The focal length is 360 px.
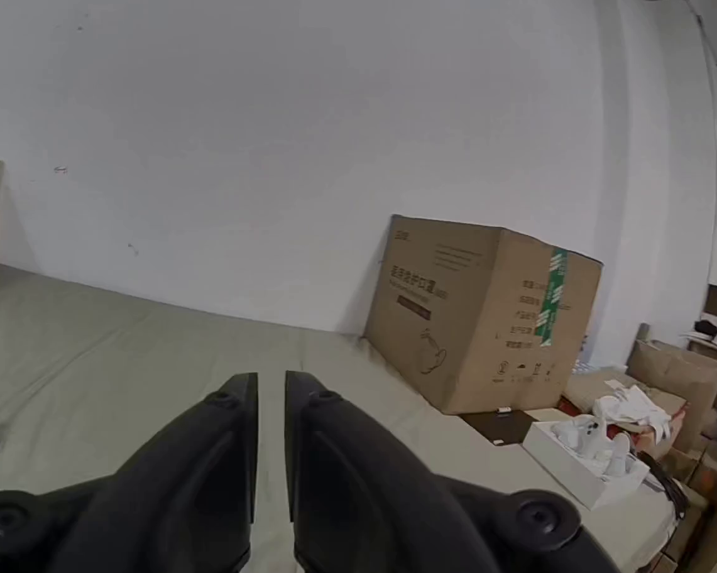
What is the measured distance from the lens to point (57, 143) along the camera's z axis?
845 millimetres

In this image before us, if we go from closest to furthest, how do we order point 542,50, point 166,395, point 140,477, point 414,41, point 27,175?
point 140,477, point 166,395, point 27,175, point 414,41, point 542,50

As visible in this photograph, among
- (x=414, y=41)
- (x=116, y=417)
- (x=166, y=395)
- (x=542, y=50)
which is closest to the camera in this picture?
(x=116, y=417)

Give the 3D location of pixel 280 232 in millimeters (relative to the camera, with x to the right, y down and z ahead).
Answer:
(-273, -189, 1229)

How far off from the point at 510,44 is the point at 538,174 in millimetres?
651

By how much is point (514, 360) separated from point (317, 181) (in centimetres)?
87.4

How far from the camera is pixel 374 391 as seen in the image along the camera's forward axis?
947 mm

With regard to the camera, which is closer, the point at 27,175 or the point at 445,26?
the point at 27,175

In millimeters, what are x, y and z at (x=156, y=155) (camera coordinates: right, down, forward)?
(-666, -434, 1001)

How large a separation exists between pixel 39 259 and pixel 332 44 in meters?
1.367

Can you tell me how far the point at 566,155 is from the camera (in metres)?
1.682

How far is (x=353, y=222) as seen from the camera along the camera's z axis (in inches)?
52.07

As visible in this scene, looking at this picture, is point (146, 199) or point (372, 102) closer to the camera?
point (146, 199)

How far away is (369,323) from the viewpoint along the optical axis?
141.8 cm

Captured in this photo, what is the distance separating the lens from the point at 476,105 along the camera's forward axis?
140.5cm

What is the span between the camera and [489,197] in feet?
5.019

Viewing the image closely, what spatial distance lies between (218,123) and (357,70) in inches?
22.31

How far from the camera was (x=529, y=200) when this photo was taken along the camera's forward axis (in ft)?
5.341

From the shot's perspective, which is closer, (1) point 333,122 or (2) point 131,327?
(2) point 131,327

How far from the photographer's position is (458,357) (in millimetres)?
923

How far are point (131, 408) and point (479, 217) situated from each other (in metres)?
1.465

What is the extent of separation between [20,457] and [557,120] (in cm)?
228.4

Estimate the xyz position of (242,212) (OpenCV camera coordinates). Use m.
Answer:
(-0.395, -0.252, 1.161)
